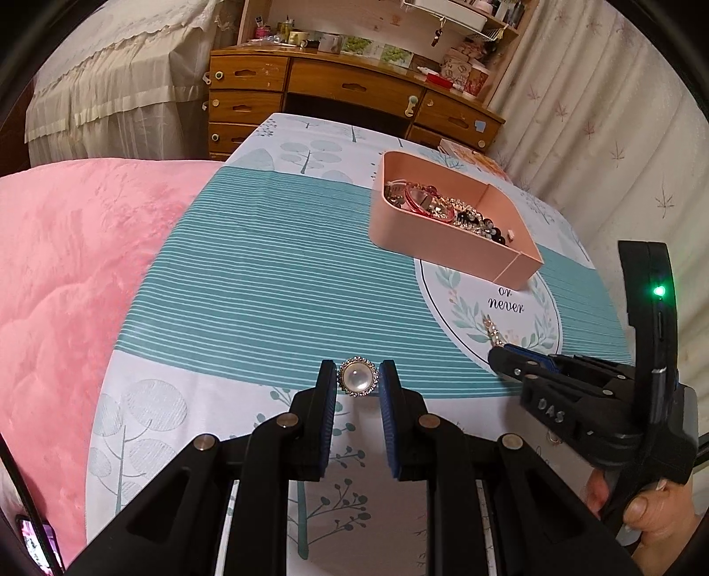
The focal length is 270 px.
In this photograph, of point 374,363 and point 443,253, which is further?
point 443,253

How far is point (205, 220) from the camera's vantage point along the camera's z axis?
0.701 feet

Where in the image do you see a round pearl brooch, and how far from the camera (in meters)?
(358, 380), 0.127 meters

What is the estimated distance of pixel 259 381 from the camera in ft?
0.51

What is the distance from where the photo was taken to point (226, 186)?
24.5cm

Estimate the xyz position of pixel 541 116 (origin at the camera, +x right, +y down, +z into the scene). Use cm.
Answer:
(66.5, -65.1, 61.9)

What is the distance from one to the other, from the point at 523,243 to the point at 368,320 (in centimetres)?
20.7

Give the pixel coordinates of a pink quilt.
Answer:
[57,275]

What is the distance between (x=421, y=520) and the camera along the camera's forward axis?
4.90 inches

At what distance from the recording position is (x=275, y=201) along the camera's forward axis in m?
0.25

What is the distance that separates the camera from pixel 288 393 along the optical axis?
0.507 ft

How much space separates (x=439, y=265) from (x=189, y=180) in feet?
1.55

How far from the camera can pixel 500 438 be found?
0.218ft

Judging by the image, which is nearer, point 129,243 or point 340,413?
point 340,413

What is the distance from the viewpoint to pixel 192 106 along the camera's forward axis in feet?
2.57

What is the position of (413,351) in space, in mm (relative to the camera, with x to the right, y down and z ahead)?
(44, 37, 191)

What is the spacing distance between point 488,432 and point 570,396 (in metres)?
0.09

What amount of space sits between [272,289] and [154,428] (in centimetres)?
12.8

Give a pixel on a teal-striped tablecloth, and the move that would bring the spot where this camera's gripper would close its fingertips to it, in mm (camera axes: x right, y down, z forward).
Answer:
(275, 275), offset (-58, -54, 69)

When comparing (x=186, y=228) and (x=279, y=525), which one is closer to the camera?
(x=279, y=525)
